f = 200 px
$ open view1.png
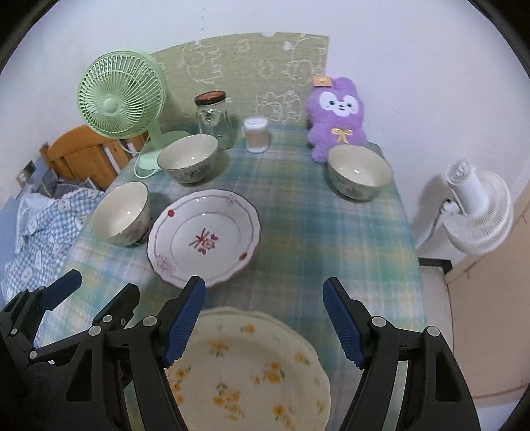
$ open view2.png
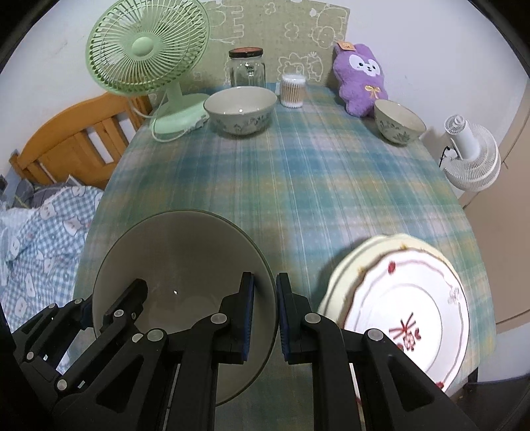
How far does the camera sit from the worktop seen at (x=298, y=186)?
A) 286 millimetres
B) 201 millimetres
A)

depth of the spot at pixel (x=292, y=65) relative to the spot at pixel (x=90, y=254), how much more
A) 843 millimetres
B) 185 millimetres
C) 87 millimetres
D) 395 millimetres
B)

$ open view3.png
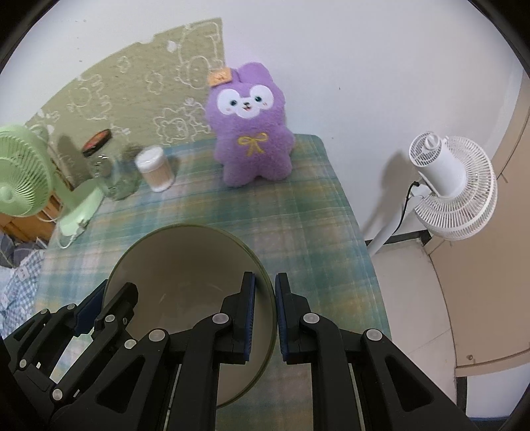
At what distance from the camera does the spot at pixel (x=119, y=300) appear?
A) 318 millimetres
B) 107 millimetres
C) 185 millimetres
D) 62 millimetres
B)

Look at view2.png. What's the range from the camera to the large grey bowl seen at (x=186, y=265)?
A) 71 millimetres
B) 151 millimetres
B)

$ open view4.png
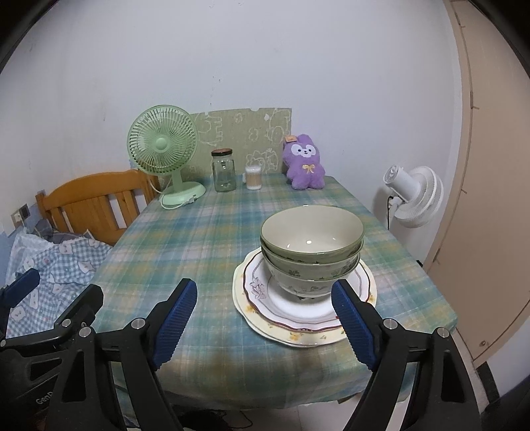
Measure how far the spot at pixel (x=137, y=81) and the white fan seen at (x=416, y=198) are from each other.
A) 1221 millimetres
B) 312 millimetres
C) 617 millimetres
A)

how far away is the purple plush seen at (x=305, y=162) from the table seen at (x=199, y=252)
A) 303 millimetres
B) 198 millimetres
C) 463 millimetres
C)

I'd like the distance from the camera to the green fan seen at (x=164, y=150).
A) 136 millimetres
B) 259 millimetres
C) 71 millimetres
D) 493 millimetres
D)

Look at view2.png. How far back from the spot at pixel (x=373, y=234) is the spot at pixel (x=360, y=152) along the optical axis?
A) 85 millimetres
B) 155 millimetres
A)

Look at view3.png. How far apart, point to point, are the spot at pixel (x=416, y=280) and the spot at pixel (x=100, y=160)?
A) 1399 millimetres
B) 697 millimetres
A)

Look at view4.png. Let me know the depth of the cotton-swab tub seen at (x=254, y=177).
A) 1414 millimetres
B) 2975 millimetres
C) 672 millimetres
C)

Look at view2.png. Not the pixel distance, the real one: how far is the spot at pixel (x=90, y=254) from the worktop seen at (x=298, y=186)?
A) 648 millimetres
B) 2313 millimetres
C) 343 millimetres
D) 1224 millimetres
C)

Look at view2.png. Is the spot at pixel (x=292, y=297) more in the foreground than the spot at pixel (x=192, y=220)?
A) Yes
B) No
A)

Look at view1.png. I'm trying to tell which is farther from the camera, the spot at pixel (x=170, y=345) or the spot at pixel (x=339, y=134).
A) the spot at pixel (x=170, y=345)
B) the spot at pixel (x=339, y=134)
B)

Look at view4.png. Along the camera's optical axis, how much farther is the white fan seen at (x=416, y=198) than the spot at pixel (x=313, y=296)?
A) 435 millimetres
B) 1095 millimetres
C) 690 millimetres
A)

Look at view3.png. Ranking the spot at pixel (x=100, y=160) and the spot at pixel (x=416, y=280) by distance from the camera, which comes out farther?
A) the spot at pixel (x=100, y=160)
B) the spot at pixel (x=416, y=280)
B)

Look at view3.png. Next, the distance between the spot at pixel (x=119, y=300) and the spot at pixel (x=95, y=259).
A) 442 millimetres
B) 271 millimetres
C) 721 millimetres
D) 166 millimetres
B)

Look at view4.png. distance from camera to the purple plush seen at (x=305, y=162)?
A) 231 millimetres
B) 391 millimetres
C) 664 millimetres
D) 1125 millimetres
C)

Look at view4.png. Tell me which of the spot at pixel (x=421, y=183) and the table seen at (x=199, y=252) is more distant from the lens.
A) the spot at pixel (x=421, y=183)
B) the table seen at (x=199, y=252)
A)

